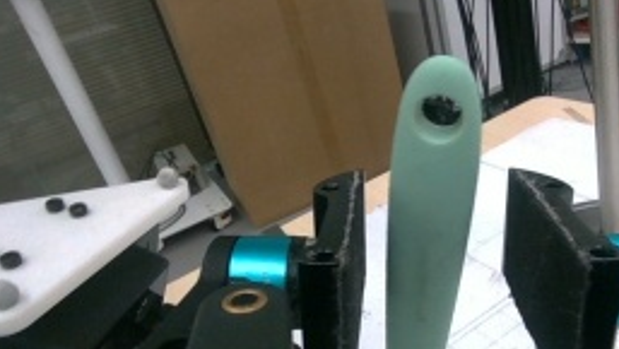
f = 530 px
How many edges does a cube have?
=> A cube has 12 edges.
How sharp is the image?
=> Slightly soft and low resolution
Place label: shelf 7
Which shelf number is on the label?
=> The label gives shelf 7.
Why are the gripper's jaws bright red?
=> The gripper's jaws are actually black, not red.
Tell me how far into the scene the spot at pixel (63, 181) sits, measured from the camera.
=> 2.48 m
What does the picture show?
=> A pale green, round-ended object with a hole near its top stands between the black jaws of a gripper, with a cardboard-brown panel behind.
